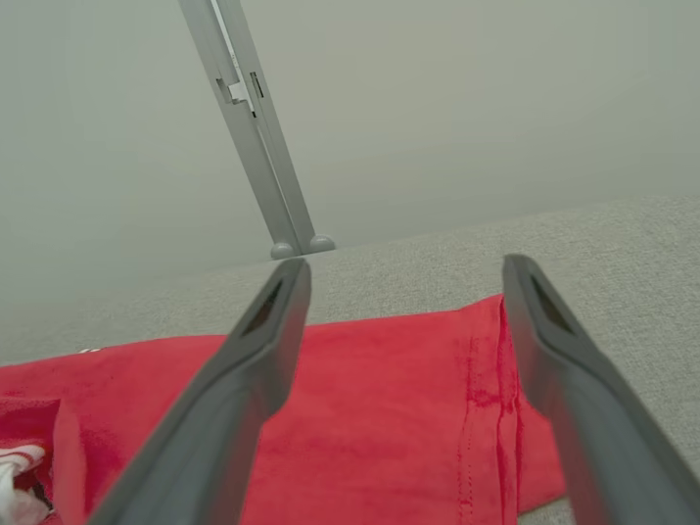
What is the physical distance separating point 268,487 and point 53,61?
0.701m

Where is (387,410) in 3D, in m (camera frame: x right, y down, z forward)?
(0.019, 0.074, 0.244)

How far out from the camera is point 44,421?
0.873 ft

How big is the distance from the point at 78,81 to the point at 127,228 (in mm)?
234

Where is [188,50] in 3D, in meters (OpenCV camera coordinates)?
(-0.216, -0.285, 0.644)

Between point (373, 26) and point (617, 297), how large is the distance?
470mm

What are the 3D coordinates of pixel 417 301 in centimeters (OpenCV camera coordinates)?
(4.7, 2.7, 33.6)

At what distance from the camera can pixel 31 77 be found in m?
0.691

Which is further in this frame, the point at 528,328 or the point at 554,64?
the point at 554,64

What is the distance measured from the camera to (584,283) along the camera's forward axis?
11.96 inches

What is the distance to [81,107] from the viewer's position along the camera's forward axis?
706 mm

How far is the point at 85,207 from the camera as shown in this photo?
0.794 m

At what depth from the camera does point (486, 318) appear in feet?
0.908

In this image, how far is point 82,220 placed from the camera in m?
0.809

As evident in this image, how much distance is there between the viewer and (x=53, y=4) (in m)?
0.634

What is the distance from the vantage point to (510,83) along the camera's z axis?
611 millimetres

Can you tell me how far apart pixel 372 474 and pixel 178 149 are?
625mm

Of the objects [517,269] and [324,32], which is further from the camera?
[324,32]

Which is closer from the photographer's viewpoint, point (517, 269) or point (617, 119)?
point (517, 269)

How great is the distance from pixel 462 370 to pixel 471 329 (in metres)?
0.029

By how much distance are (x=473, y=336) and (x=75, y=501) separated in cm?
20.8

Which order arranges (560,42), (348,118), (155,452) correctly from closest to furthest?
1. (155,452)
2. (560,42)
3. (348,118)

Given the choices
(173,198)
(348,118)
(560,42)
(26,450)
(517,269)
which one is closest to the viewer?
(517,269)
